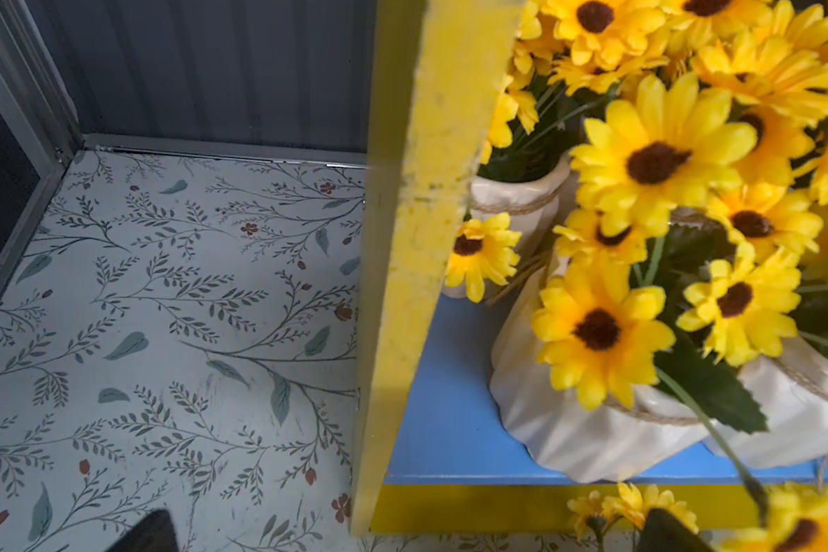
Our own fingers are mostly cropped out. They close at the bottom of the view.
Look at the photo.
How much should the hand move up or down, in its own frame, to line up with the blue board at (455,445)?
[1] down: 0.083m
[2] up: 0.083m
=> [1]
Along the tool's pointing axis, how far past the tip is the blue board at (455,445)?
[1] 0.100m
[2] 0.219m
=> [1]
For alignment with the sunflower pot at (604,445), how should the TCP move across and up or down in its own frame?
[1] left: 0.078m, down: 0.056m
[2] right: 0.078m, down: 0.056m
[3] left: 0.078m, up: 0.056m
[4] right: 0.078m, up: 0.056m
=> [2]
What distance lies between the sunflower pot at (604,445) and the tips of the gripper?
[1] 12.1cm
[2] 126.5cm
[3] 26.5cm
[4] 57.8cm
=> [1]
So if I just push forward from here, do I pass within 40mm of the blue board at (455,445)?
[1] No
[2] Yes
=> [1]
